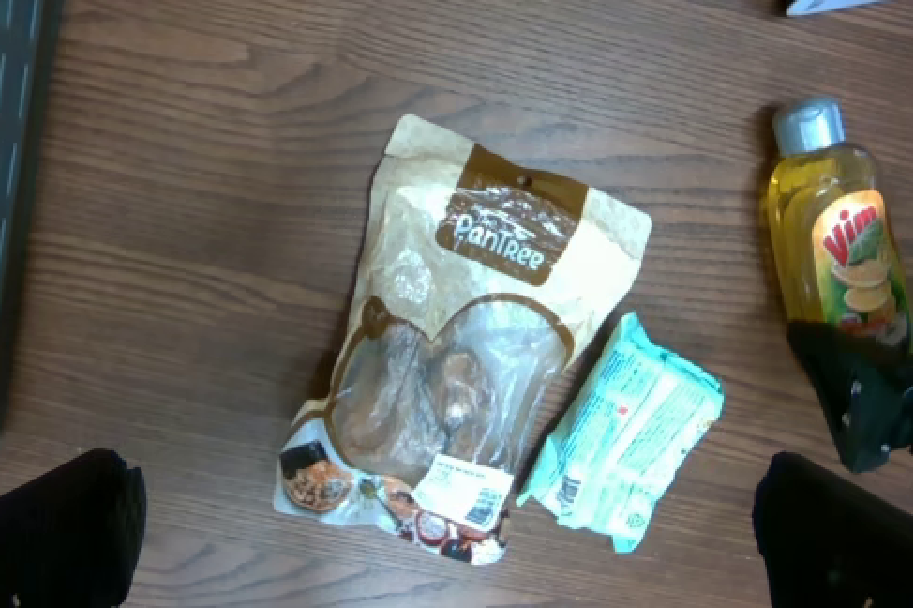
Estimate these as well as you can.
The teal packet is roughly 7 centimetres across.
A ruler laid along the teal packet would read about 12 centimetres.
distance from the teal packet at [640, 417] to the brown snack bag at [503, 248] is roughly 12 centimetres
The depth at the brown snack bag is 34 centimetres.
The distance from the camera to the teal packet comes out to 34 centimetres.
